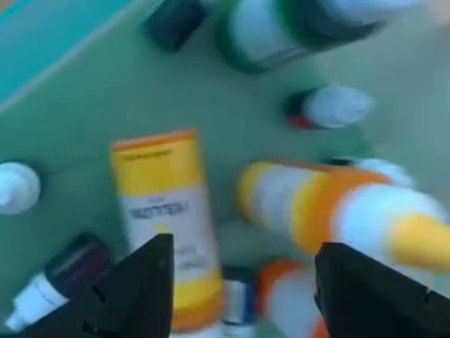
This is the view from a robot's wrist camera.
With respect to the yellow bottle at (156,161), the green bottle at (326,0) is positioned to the right in the frame.
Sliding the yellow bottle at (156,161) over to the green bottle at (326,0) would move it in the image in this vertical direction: up.
